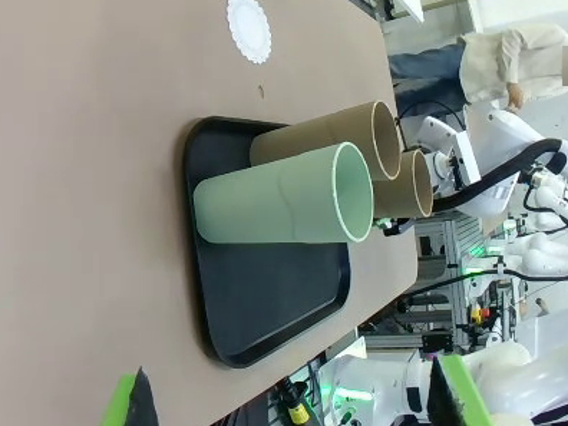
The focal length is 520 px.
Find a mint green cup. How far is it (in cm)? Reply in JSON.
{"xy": [310, 197], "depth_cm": 42.0}
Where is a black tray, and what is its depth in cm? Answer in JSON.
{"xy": [266, 293], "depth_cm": 59.1}
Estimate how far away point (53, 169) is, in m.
0.37
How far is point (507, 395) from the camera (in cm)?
77.5
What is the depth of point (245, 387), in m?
0.54
